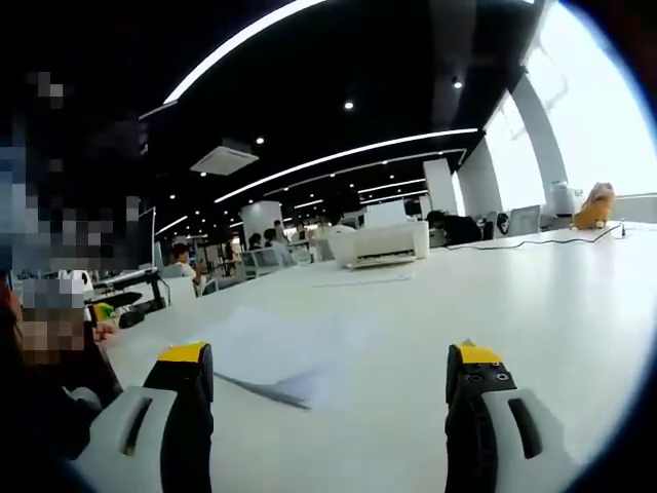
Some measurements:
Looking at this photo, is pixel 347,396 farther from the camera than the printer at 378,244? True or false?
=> false
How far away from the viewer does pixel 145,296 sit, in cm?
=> Its depth is about 148.9 centimeters.
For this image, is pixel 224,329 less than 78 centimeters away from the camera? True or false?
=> true
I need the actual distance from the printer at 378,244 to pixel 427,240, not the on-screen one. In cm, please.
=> Around 20.4 centimeters.
